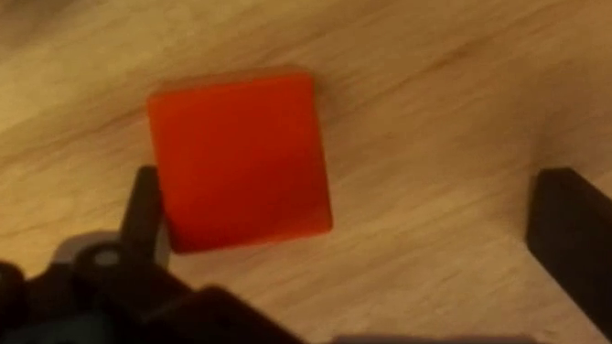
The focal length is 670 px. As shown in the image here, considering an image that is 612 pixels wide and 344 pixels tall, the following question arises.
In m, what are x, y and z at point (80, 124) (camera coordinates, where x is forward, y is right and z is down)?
(0.152, -0.053, -0.011)

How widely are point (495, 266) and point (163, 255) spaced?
83mm

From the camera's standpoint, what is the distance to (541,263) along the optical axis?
0.568 feet

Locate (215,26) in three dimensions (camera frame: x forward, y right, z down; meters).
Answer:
(0.151, -0.021, -0.033)

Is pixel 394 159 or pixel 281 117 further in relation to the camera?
pixel 394 159

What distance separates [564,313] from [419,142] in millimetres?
56

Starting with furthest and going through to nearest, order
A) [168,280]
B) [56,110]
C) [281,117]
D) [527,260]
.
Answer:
[527,260]
[56,110]
[281,117]
[168,280]

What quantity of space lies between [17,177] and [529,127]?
0.121m

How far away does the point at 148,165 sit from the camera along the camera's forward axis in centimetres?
15.6

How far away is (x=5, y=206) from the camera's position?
154mm

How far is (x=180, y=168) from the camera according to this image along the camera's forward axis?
0.128 meters

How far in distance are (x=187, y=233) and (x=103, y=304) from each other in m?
0.029

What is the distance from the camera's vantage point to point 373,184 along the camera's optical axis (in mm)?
163

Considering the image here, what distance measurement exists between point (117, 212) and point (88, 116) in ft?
0.079

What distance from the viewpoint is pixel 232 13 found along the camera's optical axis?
0.494ft

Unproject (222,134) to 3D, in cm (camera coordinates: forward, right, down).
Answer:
(12.8, -1.6, -0.7)

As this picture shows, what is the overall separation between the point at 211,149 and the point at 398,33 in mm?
56

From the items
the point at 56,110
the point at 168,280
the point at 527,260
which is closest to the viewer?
the point at 168,280

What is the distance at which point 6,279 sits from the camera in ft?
0.338

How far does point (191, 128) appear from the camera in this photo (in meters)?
0.126

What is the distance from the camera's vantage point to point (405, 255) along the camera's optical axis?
0.552 ft

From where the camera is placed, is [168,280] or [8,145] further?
[8,145]

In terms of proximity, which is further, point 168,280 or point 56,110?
point 56,110
